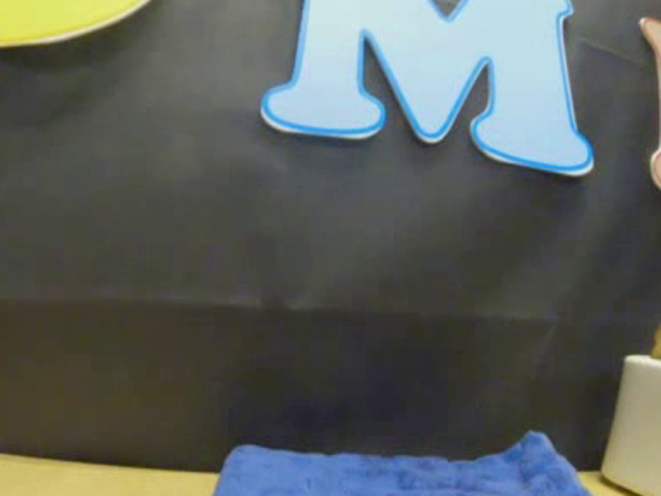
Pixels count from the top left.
What's the range from the camera to the spot at pixel <102, 211>?
Answer: Somewhere near 47.8 centimetres.
Find the distance between the spot at pixel <385, 181> and the camera.
Answer: About 54.2 centimetres.
please estimate depth for the spot at pixel <371, 31>
Answer: About 56.0 centimetres from the camera.
What's the distance from my viewpoint to the spot at pixel <174, 126>?
Answer: Close to 50.4 centimetres.
For this image, determine the depth of the spot at pixel <524, 136>.
Answer: It's about 58.4 centimetres away.
Camera-to-spot at pixel <151, 258> range?
Answer: Close to 48.5 centimetres.
